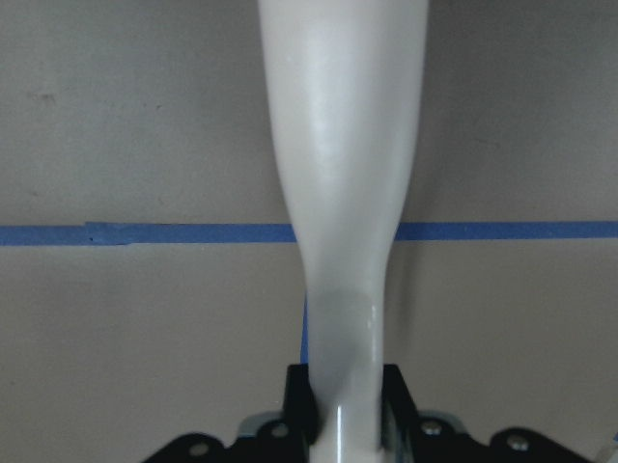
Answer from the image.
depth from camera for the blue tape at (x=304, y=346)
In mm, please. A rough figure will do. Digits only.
236
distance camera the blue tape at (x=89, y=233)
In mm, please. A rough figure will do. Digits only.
188
